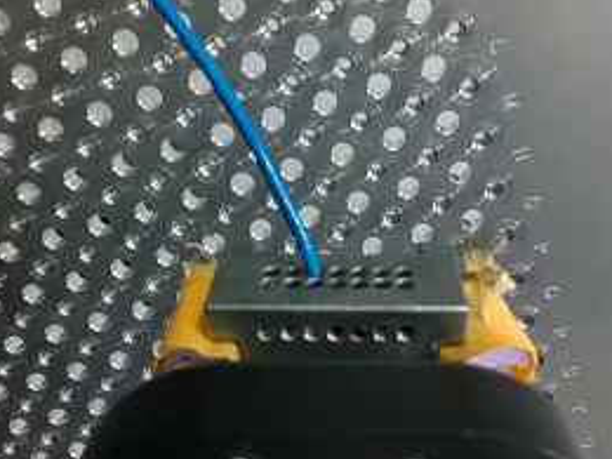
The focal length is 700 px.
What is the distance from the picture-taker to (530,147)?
257 mm

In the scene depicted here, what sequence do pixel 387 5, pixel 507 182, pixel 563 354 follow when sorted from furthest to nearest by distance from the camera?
1. pixel 563 354
2. pixel 507 182
3. pixel 387 5

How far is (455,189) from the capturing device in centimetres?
26.5

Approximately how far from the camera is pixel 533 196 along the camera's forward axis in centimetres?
26.4

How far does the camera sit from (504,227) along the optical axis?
270 millimetres

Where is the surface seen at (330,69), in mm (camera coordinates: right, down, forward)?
(9, -57, 251)

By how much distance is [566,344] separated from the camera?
0.290 metres

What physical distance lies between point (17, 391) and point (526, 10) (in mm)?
264

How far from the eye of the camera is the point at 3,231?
0.287 meters

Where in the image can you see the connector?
(337, 307)

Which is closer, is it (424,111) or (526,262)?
(424,111)

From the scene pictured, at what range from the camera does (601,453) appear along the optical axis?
12.23 inches

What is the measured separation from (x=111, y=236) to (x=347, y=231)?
94 mm

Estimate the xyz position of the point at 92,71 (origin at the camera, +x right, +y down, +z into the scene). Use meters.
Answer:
(-0.076, -0.056, 0.258)

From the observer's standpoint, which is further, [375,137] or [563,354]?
[563,354]

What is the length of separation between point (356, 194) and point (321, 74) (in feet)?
0.155

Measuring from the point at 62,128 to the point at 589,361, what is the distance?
231mm

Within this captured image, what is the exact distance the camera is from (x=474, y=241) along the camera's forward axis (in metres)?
0.274
